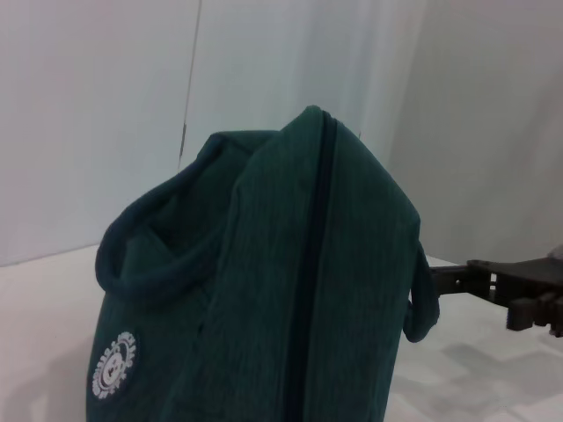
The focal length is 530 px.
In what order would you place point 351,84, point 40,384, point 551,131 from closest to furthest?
point 40,384
point 351,84
point 551,131

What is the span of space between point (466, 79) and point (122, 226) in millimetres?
1244

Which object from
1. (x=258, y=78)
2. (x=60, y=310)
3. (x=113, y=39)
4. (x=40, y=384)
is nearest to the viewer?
(x=40, y=384)

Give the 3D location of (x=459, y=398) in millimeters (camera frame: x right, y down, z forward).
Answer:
(151, 153, 445)

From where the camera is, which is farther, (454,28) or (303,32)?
(454,28)

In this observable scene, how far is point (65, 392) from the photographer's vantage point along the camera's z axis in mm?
353

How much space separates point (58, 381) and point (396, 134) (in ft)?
3.897

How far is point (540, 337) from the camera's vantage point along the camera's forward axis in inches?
23.75

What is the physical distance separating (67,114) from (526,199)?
114.1 centimetres

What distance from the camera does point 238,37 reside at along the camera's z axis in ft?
2.399

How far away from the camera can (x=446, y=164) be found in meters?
1.381

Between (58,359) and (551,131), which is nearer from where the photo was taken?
(58,359)

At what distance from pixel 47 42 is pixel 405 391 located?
434mm

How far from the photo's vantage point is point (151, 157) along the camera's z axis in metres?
0.650

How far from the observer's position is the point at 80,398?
350mm

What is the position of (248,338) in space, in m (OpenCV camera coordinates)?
(-0.012, 0.056, 0.240)

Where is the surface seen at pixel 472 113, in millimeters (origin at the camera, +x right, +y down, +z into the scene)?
(497, -252, 1364)

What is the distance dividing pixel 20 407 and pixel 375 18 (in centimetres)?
101.1

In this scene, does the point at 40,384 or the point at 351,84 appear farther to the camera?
the point at 351,84

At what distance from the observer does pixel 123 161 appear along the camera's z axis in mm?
611

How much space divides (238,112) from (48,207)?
1.089 feet

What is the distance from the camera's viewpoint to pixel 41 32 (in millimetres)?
479

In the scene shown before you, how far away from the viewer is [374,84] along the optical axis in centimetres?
121.1
